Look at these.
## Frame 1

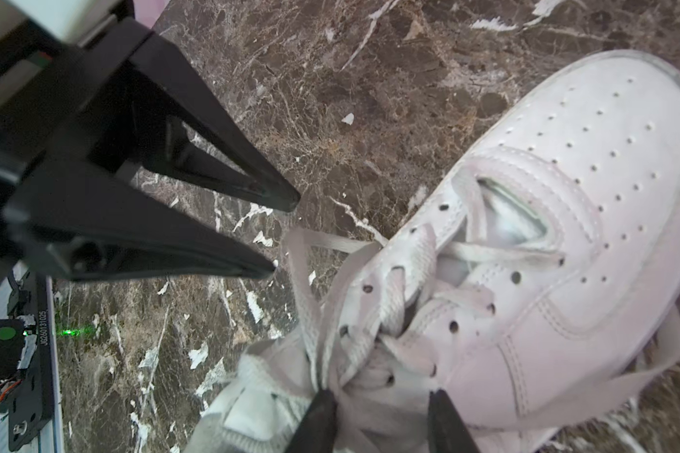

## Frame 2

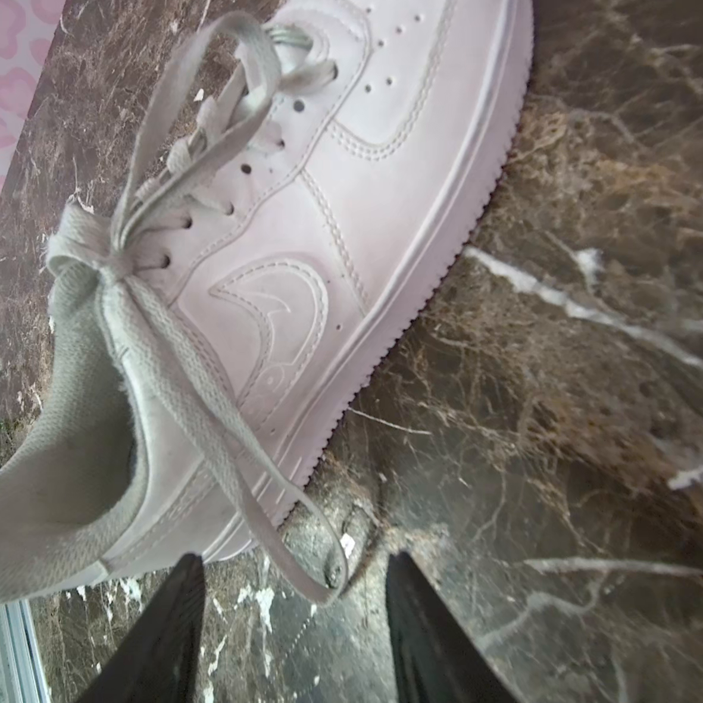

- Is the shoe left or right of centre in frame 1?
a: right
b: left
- a
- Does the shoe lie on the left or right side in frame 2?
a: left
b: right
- a
